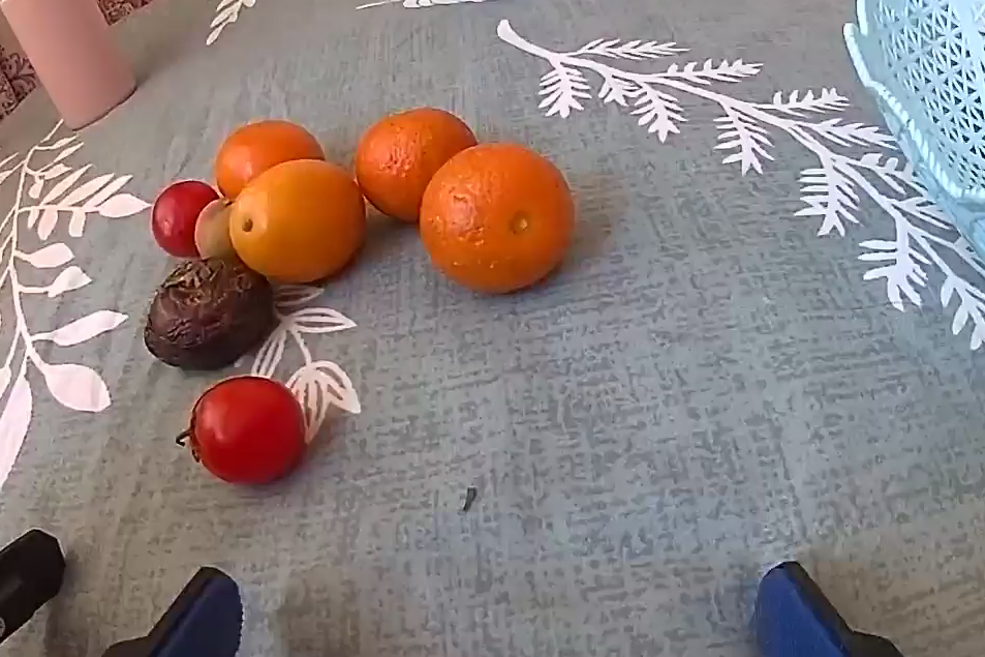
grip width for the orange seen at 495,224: 4cm
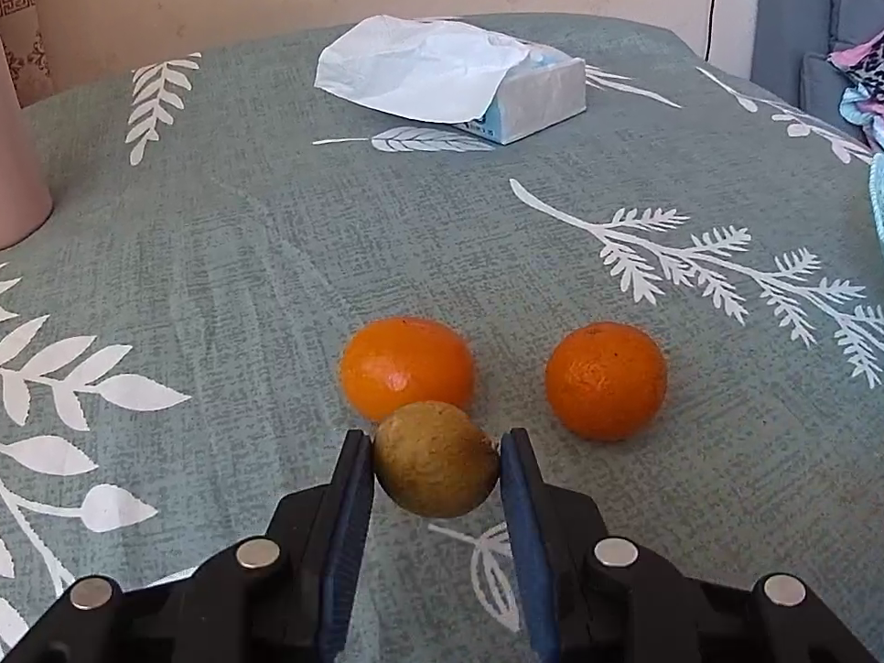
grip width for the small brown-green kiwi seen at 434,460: 3cm
